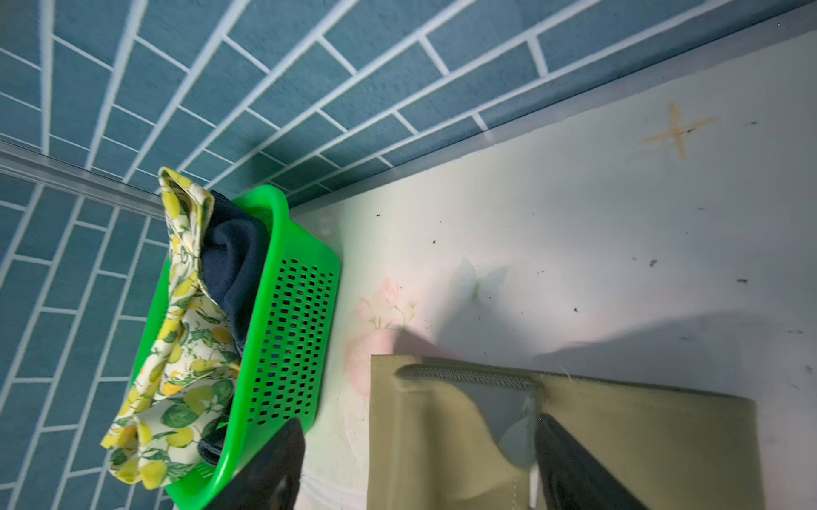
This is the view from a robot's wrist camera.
Input: From the camera's view, to sweep the navy skirt at x=233, y=265 away from the gripper, do you sweep to the left?
A: no
B: yes
Output: B
Input: In which direction, right or left, would the lemon-print skirt at x=177, y=353 travel across the frame if it were brought toward the middle?
A: right
B: left
Output: A
Input: Pushing the lemon-print skirt at x=177, y=353 leftward: does that bring it nearer the image centre?
A: no
B: yes
Output: A
Input: To back off from the navy skirt at x=233, y=265, should the gripper head left or right in the camera's view?
A: left
B: right
Output: B
